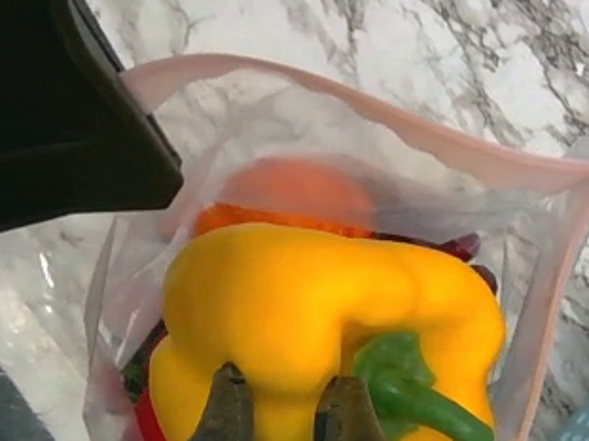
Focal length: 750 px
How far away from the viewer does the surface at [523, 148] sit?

46.9 cm.

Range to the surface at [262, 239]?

15.2 cm.

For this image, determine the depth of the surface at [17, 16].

13.4 cm.

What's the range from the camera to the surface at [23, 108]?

15.3 cm.

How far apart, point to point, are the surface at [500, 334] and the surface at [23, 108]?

11.2 cm.

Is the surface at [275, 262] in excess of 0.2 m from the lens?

Nope.

